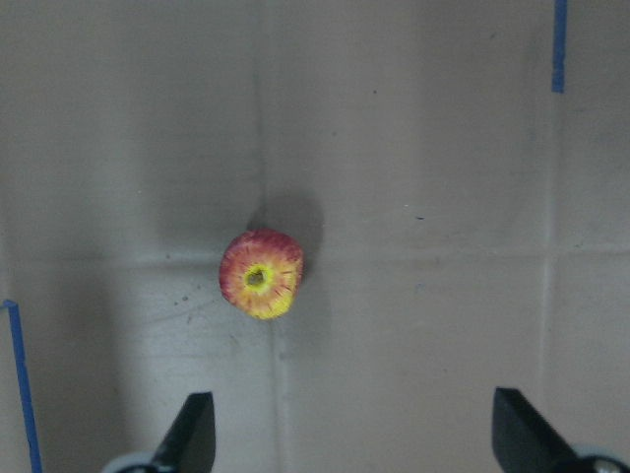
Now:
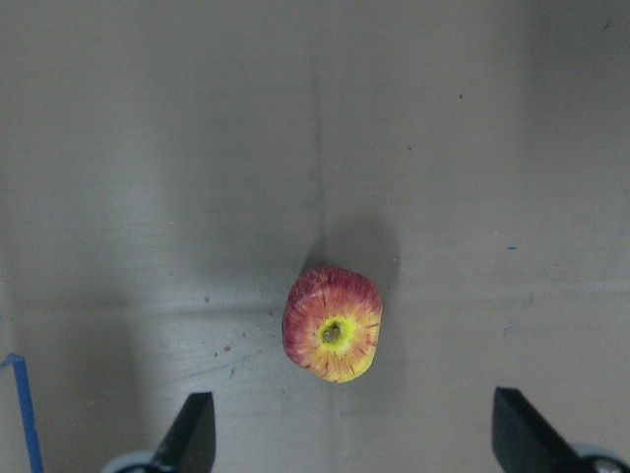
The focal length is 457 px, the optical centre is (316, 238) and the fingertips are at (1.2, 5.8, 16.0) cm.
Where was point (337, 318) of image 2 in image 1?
[259, 266]
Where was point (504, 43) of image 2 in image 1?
[409, 48]
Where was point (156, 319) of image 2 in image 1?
[126, 273]
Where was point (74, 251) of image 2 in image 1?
[60, 214]
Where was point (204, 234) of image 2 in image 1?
[166, 201]
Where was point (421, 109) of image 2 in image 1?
[343, 102]
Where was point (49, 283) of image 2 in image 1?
[40, 240]
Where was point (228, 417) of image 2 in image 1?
[186, 357]
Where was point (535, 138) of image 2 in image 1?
[436, 126]
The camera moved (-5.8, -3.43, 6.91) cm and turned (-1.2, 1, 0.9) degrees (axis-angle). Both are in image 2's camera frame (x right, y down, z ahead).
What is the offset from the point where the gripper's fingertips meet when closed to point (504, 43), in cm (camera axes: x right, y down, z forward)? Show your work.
Match in image 1: (409, 48)
Lens distortion: small
Corrected for the turn = (409, 48) rotated by (1.2, -1, -0.9) degrees = (398, 36)
Disparity in x = 398 - 504 = -106 px
Pixels from centre = 398 - 316 = 82 px
Depth = (focal length * move right - pixels from centre * move ahead) / disparity = (457 * (-5.8) - 82 * 6.91) / (-106) = (-2650.6 - 566.62) / (-106) = -3217.22 / (-106) = 30.4 cm
Right of the camera = (x - centre x) * depth / focal length = (504 - 316) * 30.4 / 457 = 12.5 cm
Down from the camera = (y - centre y) * depth / focal length = (43 - 238) * 30.4 / 457 = -13.0 cm
Offset = (right, down, depth) - fingertips = (12.5, -13.0, 30.4) - (1.2, 5.8, 16.0) = (11.3, -18.8, 14.4) cm
Between the fingers? no
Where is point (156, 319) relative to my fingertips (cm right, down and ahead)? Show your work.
Match in image 1: (126, 273)
Lens distortion: small
Corrected for the turn = (126, 273) rotated by (1.2, -1, -0.9) degrees = (117, 267)
Disparity in y = 267 - 319 = -52 px
Pixels from centre = 267 - 238 = 29 px
Depth = (focal length * move down - pixels from centre * move ahead) / disparity = (457 * (-3.43) - 29 * 6.91) / (-52) = (-1567.51 - 200.39) / (-52) = -1767.9 / (-52) = 34.0 cm
Right of the camera = (x - centre x) * depth / focal length = (156 - 316) * 34.0 / 457 = -11.9 cm
Down from the camera = (y - centre y) * depth / focal length = (319 - 238) * 34.0 / 457 = 6.0 cm
Offset = (right, down, depth) - fingertips = (-11.9, 6.0, 34.0) - (1.2, 5.8, 16.0) = (-13.1, 0.2, 18.0) cm
Between the fingers? no
